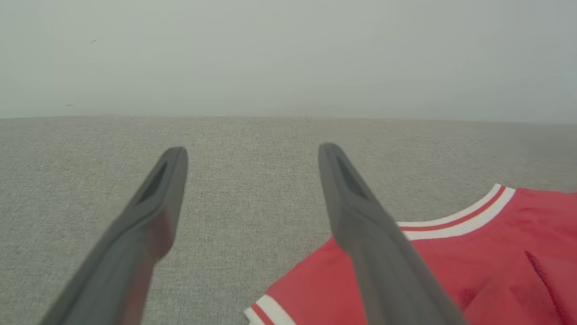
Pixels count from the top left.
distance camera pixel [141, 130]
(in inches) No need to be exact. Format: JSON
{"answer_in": 14}
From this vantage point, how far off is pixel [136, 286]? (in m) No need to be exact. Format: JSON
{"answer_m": 0.07}
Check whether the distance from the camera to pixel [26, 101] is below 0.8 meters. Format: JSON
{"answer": true}
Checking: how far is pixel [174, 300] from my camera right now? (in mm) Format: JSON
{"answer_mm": 198}
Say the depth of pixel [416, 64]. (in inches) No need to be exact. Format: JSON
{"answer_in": 22}
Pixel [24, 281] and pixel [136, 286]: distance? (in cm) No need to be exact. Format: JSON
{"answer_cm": 19}
